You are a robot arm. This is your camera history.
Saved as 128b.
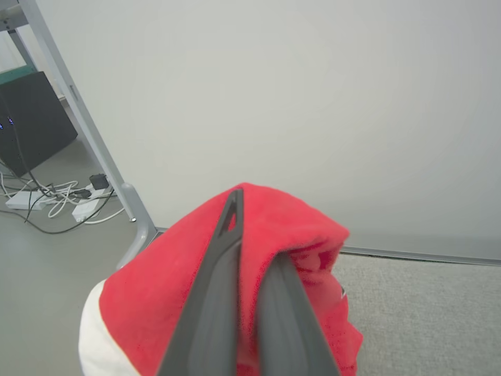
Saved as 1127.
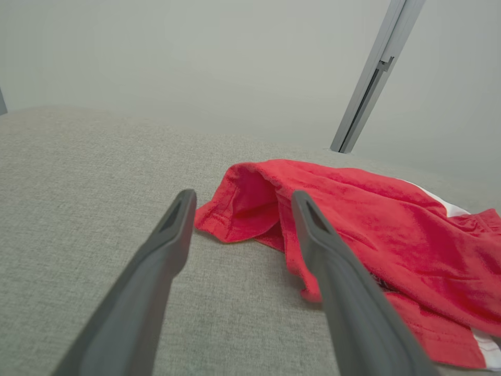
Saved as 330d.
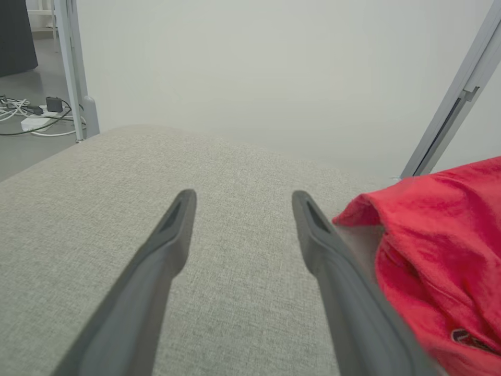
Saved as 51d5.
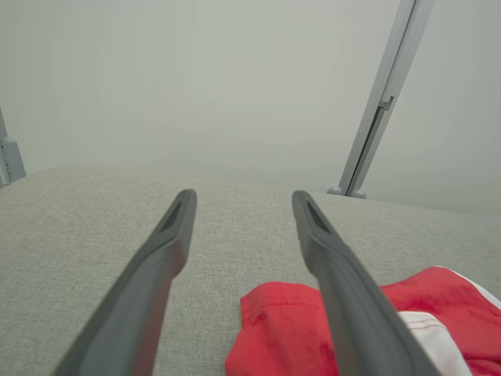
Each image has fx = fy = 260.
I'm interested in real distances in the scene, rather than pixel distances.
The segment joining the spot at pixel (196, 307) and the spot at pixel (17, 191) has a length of 31 cm.
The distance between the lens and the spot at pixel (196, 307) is 21 cm.
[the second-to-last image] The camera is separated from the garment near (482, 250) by 18 cm.
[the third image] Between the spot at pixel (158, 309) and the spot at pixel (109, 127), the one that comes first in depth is the spot at pixel (158, 309).
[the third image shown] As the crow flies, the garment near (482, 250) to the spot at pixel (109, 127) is 97 cm.
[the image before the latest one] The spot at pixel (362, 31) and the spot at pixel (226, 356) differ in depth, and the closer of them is the spot at pixel (226, 356).
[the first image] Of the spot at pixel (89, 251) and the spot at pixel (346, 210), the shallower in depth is the spot at pixel (346, 210).
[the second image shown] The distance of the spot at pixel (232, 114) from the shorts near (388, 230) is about 56 cm.
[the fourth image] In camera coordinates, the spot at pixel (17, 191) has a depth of 33 cm.
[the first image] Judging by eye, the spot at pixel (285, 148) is 49 cm from the camera.
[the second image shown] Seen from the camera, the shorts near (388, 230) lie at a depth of 20 cm.
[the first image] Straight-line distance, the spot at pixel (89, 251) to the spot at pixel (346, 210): 84 cm.
